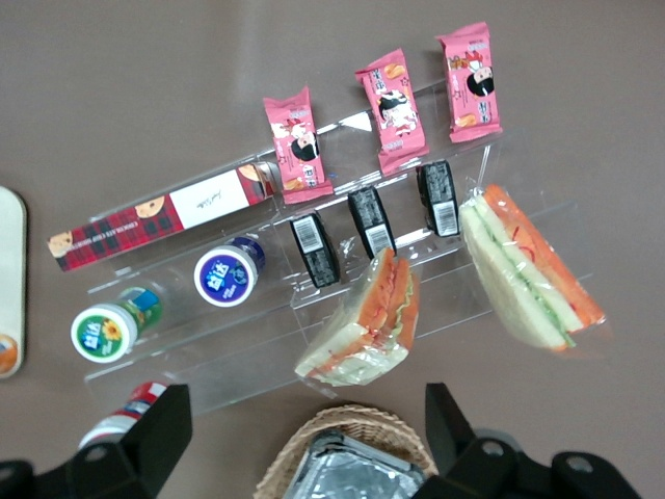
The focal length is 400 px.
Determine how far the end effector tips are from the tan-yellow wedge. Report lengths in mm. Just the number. 136
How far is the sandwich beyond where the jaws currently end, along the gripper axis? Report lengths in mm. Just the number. 165
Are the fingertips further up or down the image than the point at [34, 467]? up
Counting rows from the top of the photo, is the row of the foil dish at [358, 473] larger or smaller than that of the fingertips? larger
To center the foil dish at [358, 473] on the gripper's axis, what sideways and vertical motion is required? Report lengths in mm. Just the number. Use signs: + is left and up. [-36, -271]
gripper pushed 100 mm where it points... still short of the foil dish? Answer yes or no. yes
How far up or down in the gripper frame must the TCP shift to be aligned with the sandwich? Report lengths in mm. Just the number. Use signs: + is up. 14
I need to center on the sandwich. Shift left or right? right
